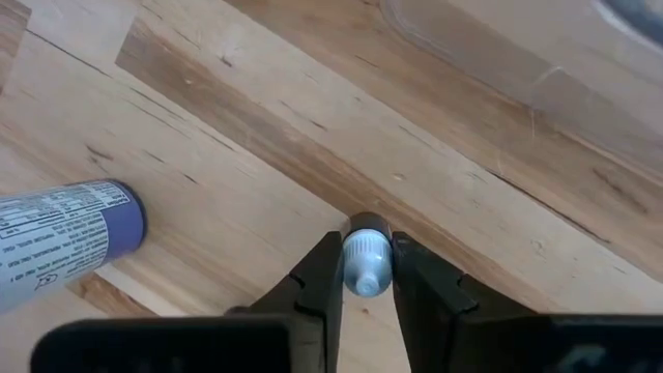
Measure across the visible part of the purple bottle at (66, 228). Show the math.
Real size ≈ 3.3 cm
Edges: (59, 187), (75, 278)
Apparent size = √((75 − 59)² + (278 − 187)²) = 92 px
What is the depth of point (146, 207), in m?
0.145
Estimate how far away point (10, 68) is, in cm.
14.2
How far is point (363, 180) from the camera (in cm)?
13.2
